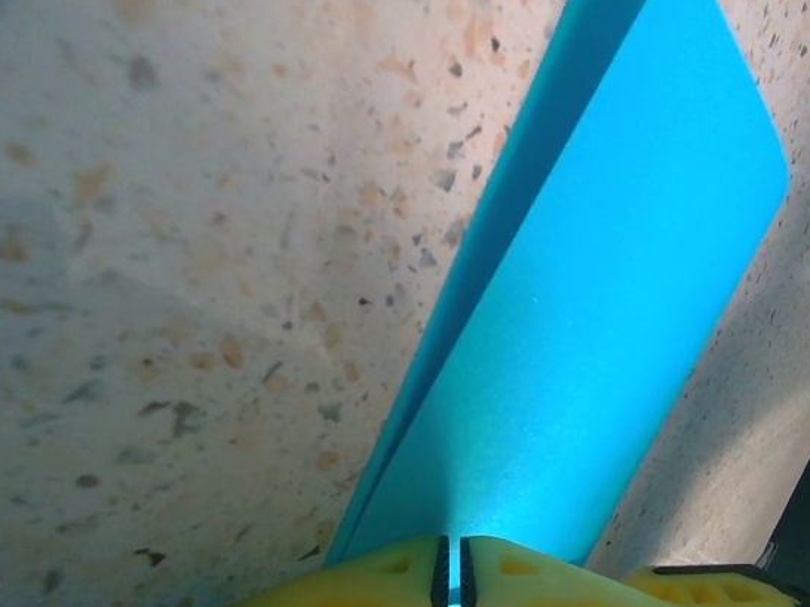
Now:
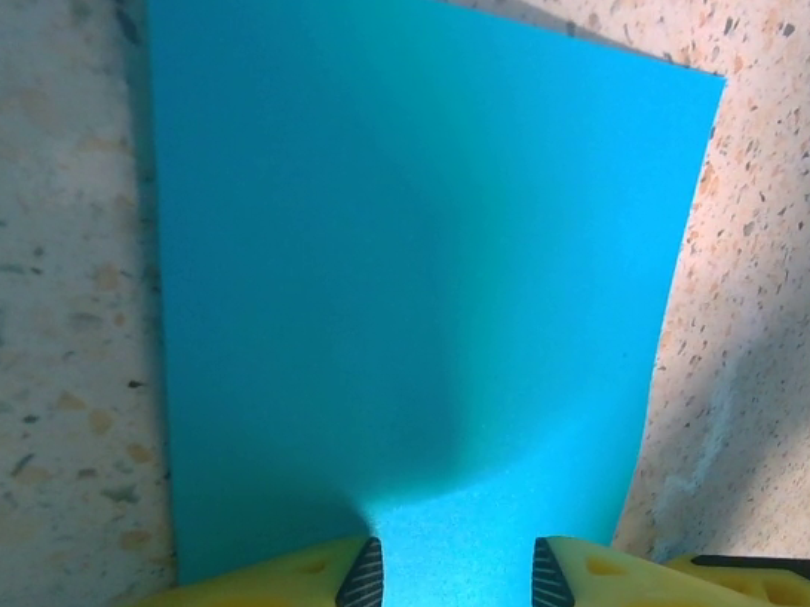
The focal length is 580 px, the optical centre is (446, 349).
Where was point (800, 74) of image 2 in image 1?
[802, 91]
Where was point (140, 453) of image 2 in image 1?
[352, 371]
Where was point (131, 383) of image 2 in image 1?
[361, 300]
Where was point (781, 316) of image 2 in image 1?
[755, 304]
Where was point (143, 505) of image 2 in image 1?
[341, 425]
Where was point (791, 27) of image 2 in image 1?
[805, 49]
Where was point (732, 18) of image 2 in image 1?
[776, 33]
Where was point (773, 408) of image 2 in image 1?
[736, 388]
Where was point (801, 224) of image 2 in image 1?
[780, 223]
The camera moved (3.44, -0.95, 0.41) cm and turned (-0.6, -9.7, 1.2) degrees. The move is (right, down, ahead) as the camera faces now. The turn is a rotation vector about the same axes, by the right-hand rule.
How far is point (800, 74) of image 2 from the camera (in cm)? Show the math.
In image 1: (802, 91)
Lens distortion: small
Corrected for the turn = (802, 91) rotated by (0.6, 9.7, -1.2) degrees = (950, 39)
Parallax in x = 950 − 800 = 150 px
Pixels from centre = 950 − 446 = 504 px
Depth = (focal length × move right − pixels from centre × move ahead) ÷ parallax = (580 × 3.44 − 504 × 0.41) ÷ 150 = (1995.2 − 206.64) ÷ 150 = 1788.56 ÷ 150 = 11.9 cm
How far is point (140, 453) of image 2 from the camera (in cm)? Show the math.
In image 1: (352, 371)
Lens distortion: small
Corrected for the turn = (352, 371) rotated by (0.6, 9.7, -1.2) degrees = (451, 366)
Parallax in x = 451 − 140 = 311 px
Pixels from centre = 451 − 446 = 5 px
Depth = (focal length × move right − pixels from centre × move ahead) ÷ parallax = (580 × 3.44 − 5 × 0.41) ÷ 311 = (1995.2 − 2.05) ÷ 311 = 1993.15 ÷ 311 = 6.4 cm
